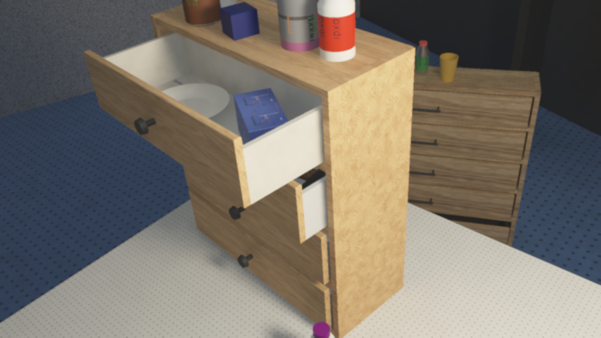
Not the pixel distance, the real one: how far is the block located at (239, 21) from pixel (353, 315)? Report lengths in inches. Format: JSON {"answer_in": 22.4}
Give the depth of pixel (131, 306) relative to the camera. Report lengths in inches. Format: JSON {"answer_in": 46.7}
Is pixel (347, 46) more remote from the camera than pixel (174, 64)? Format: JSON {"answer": false}
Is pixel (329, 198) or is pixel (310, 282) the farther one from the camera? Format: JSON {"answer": "pixel (310, 282)"}
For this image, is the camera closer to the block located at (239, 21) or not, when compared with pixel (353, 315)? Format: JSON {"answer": true}
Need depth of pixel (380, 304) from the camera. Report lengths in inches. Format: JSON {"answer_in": 44.9}
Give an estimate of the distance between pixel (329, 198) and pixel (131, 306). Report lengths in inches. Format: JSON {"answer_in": 21.4}
